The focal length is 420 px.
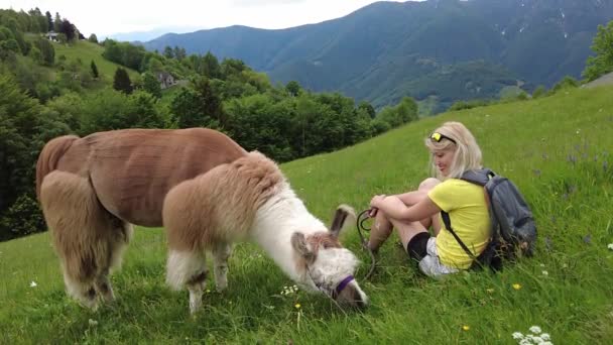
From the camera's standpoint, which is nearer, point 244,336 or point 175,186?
point 244,336

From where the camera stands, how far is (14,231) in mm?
37656

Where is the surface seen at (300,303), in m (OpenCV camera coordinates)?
(-0.05, 1.12, 3.58)

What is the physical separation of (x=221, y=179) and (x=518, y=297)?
252 cm

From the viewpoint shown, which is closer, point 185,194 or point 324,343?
point 324,343

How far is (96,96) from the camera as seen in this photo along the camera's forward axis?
2260 inches

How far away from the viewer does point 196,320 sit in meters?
3.86

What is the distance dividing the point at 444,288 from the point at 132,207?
3.05 m

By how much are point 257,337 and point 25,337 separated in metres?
2.72

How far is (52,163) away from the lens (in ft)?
15.0

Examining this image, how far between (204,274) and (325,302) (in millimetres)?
1376

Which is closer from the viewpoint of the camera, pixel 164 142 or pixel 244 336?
pixel 244 336

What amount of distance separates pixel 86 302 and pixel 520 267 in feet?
14.2

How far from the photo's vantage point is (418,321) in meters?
2.56

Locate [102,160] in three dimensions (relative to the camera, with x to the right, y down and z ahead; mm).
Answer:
(-2116, -120, 4312)

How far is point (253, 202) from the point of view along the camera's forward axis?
146 inches

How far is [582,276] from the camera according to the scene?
261 cm

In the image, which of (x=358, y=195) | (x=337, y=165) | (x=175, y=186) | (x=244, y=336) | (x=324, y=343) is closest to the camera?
(x=324, y=343)

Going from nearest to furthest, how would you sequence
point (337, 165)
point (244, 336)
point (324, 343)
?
point (324, 343), point (244, 336), point (337, 165)

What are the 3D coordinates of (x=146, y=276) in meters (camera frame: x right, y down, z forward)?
(-2.06, 1.35, 5.38)

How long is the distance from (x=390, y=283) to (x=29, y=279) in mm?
5660

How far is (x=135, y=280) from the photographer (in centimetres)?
527

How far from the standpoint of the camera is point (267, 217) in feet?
12.1
